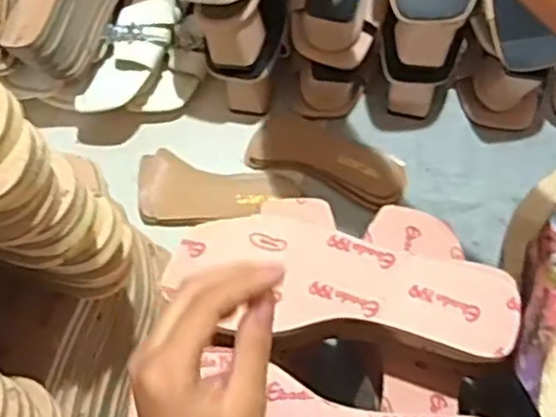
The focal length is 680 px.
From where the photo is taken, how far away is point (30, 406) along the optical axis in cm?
37.6

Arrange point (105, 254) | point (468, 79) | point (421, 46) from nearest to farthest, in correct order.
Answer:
point (105, 254) < point (421, 46) < point (468, 79)

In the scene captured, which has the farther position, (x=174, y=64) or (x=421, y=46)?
(x=174, y=64)

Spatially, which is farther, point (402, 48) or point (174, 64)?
point (174, 64)

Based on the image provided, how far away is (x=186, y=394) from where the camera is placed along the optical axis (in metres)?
0.300

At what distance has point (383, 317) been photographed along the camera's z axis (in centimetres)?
44.6

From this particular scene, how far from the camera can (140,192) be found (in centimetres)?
69.5

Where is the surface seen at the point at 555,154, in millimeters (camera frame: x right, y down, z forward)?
(290, -57, 699)

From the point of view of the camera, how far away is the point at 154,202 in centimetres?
69.3

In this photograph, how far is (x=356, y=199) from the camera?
687 millimetres

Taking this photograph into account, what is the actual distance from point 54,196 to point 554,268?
296 mm

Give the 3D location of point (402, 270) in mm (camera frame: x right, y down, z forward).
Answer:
(85, 42, 462)

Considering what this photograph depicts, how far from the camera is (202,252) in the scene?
479mm

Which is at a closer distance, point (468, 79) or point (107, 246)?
point (107, 246)

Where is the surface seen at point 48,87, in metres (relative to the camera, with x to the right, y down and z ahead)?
(-0.243, -0.128, 0.725)

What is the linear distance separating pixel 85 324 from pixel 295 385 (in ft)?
0.498

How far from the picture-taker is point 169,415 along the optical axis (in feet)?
0.976

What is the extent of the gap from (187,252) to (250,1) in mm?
264

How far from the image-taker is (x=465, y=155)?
2.359ft

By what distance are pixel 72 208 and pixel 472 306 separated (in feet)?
0.866

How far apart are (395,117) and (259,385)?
1.544ft

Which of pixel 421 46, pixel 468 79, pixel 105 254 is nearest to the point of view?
pixel 105 254

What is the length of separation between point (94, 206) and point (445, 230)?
28.4cm
